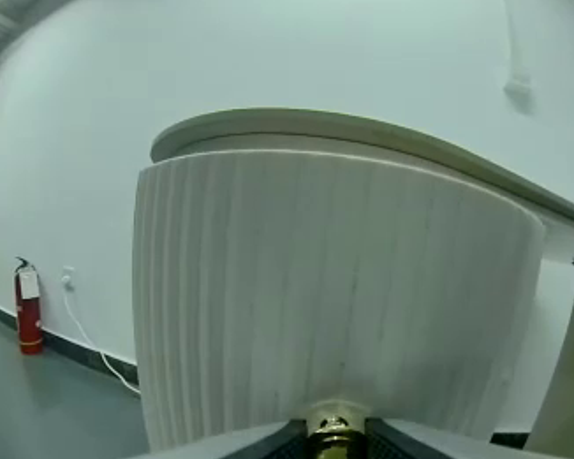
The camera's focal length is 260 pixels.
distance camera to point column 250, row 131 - 20.8 cm.
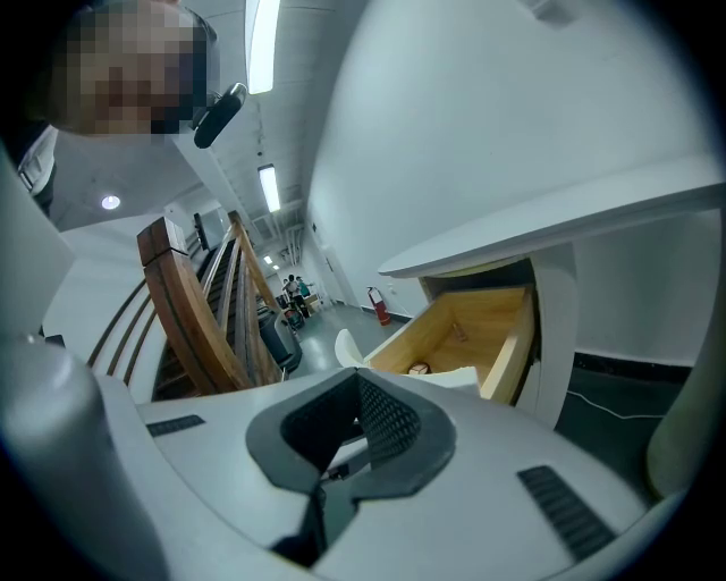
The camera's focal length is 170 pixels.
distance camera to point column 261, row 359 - 123.4 cm.
